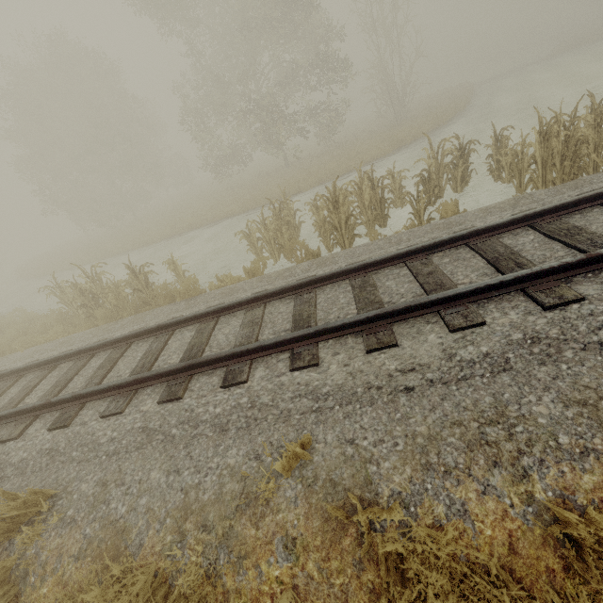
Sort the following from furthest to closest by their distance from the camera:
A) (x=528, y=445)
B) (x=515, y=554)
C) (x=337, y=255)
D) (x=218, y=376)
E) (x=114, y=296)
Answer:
(x=114, y=296)
(x=337, y=255)
(x=218, y=376)
(x=528, y=445)
(x=515, y=554)

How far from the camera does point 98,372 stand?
5.57 meters

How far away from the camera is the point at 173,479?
3.31 meters

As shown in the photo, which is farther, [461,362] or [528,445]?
[461,362]

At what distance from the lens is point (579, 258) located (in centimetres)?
346

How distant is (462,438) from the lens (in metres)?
2.64

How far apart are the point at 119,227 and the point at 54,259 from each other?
21.7 ft

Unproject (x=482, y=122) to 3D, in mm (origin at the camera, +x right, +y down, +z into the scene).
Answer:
(10001, -9845, 16625)

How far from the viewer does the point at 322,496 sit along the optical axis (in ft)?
8.84

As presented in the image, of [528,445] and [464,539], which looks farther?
[528,445]

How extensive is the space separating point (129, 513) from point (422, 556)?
289 cm

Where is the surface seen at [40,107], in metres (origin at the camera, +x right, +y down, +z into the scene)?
(-19.50, -14.49, 22.56)

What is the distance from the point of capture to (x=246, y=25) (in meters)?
17.3

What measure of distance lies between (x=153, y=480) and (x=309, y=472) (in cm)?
187

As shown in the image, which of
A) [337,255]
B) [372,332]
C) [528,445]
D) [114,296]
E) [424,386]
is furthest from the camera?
[114,296]

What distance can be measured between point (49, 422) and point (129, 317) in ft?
12.2

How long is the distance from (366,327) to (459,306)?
45.3 inches

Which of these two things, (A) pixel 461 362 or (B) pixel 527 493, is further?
(A) pixel 461 362

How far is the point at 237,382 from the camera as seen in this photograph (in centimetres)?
399

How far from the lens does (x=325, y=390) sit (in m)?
3.50

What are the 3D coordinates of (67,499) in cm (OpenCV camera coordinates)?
(-278, 236, 358)

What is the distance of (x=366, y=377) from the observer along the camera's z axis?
135 inches

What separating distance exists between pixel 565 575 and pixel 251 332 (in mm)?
4124
